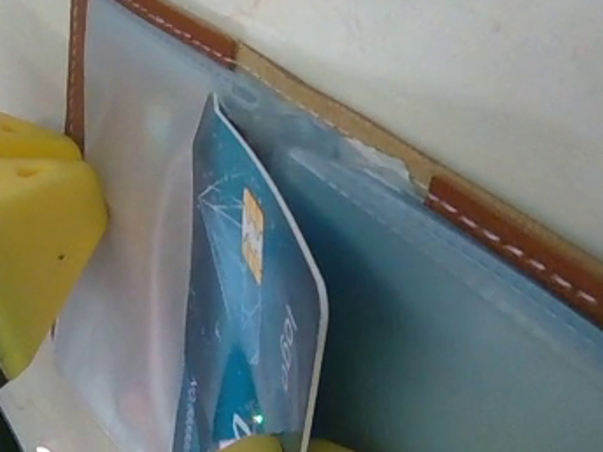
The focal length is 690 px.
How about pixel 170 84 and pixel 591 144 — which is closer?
pixel 591 144

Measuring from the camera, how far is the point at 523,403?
74 mm

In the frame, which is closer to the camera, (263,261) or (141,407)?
(263,261)

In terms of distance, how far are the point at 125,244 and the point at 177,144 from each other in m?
0.04

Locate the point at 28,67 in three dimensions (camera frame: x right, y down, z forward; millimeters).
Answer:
(-75, -44, 187)

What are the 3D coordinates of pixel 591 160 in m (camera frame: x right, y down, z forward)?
(0.029, -0.006, 0.068)

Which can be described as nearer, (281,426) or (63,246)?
(281,426)

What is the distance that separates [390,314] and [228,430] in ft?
0.13

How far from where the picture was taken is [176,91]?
119 millimetres

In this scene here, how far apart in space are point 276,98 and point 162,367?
6.6 centimetres

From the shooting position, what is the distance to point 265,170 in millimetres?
101

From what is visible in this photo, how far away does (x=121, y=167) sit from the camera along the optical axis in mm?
140

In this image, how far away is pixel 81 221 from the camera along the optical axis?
13.6cm

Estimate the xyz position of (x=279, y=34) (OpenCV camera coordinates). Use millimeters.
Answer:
(-3, -28, 101)

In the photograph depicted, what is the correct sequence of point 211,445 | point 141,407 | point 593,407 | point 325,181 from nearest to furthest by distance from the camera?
point 593,407
point 325,181
point 211,445
point 141,407

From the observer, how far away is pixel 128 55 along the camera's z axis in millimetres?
131

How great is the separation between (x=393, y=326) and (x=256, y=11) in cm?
5.2

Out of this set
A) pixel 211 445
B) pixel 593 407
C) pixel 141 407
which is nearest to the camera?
pixel 593 407

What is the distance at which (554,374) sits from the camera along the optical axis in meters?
0.07

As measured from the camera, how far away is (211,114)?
0.11 metres

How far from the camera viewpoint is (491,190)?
7.8 cm

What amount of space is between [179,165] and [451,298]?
0.06 metres

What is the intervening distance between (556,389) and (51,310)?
0.308 feet
